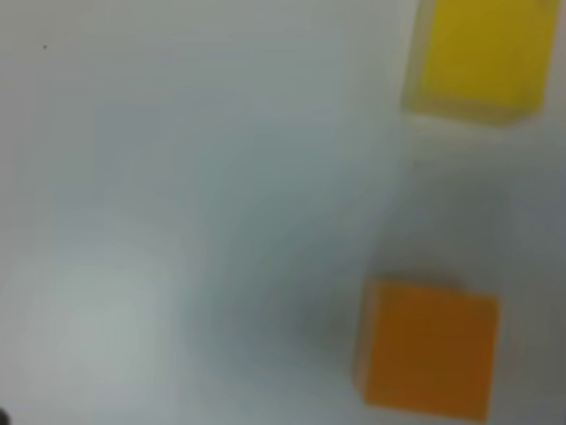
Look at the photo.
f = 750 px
1. I'd like the distance from the camera to the point at column 562, row 39. No need to be exact.
294 millimetres
2. Depth to the point at column 134, row 74, please. No need to be exact.
288 millimetres
3. Work out how far the point at column 446, row 375 is from the camera's viewpoint. No need to be exact.
248 millimetres
